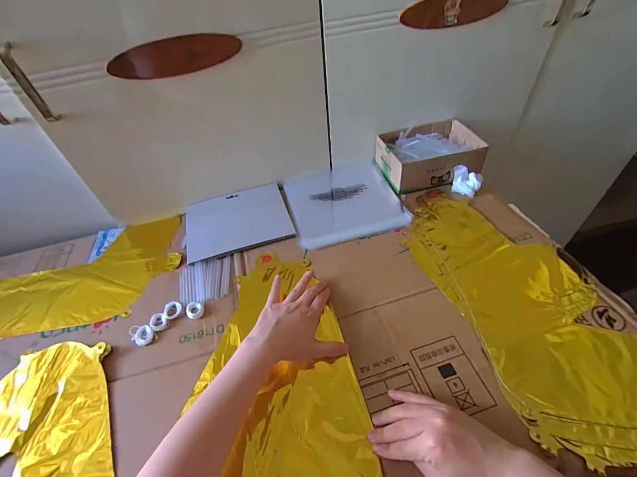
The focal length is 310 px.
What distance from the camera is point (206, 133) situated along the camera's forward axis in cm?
61.8

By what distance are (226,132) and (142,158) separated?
0.163 metres

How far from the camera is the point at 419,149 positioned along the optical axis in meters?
0.650

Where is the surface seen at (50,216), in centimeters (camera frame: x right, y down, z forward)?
(-90.7, -7.4, 106.0)

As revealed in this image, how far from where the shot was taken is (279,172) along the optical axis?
70.9 cm

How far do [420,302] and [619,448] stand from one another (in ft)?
0.820

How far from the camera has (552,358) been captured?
395 millimetres

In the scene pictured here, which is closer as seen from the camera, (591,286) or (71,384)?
(71,384)

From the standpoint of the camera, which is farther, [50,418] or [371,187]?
[371,187]

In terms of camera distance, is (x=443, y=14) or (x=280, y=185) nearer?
(x=443, y=14)

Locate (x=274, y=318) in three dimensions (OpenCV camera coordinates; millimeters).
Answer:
(-57, 103, 408)

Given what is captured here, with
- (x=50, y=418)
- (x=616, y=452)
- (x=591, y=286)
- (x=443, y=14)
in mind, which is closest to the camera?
(x=616, y=452)

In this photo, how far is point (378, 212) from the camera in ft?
1.959

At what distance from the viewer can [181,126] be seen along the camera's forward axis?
0.588 meters

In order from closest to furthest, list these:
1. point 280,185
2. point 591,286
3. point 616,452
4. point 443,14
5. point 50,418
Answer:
point 616,452 → point 50,418 → point 591,286 → point 443,14 → point 280,185

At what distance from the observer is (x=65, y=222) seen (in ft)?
3.653

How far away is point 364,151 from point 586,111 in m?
1.000

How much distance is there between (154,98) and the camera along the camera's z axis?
544 millimetres

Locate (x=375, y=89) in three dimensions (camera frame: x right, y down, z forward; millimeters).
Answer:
(120, -314, 662)

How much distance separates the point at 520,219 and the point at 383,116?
1.137 ft

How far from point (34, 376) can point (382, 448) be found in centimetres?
46.1

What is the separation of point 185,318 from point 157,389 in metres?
0.103

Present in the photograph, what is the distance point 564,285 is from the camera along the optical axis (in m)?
0.469
